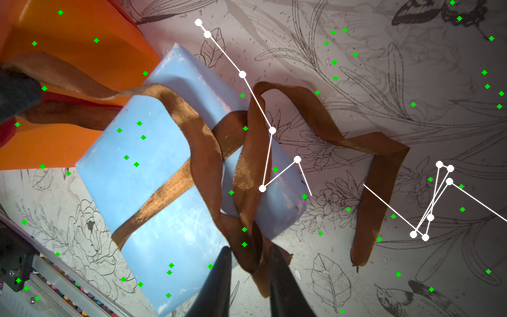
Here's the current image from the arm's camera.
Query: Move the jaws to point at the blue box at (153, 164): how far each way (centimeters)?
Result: left 6.7 cm; up 2.8 cm
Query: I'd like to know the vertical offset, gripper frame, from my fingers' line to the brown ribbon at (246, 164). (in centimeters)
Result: up 4.0 cm
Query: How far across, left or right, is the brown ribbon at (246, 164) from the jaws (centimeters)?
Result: left 0.2 cm
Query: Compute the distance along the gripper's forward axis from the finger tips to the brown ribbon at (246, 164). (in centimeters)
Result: around 2.3 cm
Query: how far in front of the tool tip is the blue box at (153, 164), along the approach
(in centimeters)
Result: around 4.4 cm
